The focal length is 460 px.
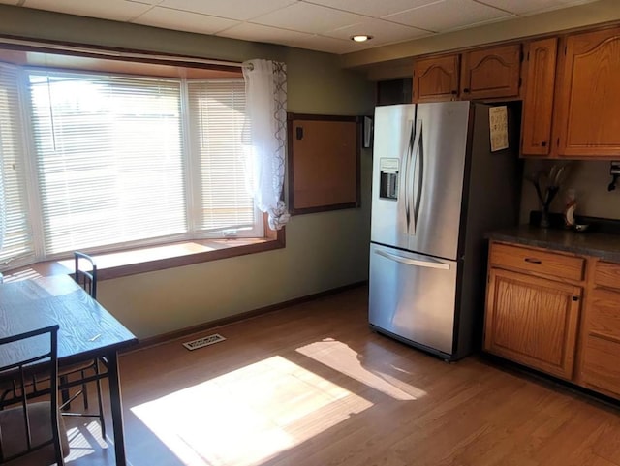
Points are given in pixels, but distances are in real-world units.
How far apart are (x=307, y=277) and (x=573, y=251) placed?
236 cm

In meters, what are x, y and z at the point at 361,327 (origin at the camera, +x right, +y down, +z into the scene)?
(0.43, 0.78, 3.82)

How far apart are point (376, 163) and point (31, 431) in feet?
8.73

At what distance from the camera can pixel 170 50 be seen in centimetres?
333

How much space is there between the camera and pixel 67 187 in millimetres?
3316

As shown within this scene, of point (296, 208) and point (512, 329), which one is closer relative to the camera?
point (512, 329)

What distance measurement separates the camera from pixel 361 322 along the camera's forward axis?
3.95 m

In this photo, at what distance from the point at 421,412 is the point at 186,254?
204 centimetres

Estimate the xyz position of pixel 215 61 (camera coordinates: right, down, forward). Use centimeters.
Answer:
(-72, -131, 354)

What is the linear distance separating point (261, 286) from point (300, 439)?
6.04 feet

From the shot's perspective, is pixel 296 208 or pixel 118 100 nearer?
pixel 118 100

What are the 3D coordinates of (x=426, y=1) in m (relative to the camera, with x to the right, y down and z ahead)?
(0.65, -1.30, 2.59)

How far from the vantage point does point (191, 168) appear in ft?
12.7

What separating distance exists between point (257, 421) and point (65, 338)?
1.19 metres

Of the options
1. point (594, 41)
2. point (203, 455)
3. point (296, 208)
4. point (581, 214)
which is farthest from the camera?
point (296, 208)

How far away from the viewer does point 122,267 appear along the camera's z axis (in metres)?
3.24

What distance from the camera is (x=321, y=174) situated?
14.2 feet

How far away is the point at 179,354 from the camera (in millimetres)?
3340

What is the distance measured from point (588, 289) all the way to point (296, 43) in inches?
108

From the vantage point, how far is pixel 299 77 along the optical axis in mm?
4066

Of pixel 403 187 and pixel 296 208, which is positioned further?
pixel 296 208

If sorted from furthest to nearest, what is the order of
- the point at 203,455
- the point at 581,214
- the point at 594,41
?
the point at 581,214
the point at 594,41
the point at 203,455

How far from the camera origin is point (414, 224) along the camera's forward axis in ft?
10.6
